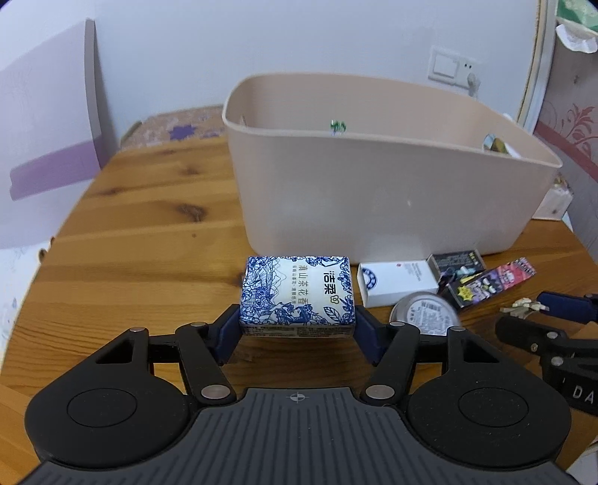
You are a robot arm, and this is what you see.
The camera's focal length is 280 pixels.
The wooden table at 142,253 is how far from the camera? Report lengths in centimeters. 23.6
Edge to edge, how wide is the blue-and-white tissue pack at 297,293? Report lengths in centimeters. 5.9
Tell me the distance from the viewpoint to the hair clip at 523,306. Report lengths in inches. 5.7
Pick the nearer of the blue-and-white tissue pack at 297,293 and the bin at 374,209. blue-and-white tissue pack
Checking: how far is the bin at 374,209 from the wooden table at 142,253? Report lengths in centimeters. 20.8
